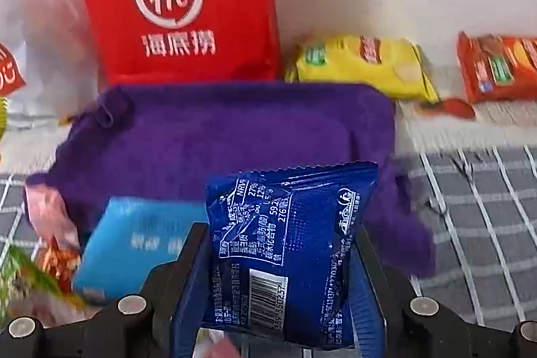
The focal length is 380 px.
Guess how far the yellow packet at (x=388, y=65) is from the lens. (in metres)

0.457m

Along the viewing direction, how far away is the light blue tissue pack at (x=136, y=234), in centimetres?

24.3cm

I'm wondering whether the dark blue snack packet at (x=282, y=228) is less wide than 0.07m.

Yes

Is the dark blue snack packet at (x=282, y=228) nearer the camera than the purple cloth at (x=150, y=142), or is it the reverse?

The dark blue snack packet

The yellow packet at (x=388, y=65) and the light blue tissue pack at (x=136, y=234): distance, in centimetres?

35.7cm

